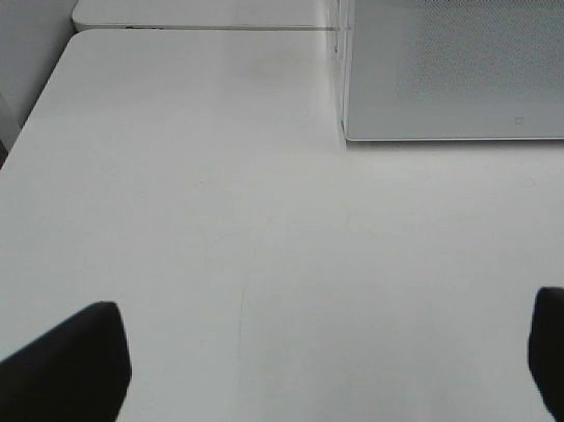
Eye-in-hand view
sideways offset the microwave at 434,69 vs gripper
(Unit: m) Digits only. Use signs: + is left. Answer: -0.098
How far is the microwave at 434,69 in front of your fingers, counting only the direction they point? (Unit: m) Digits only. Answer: 0.376
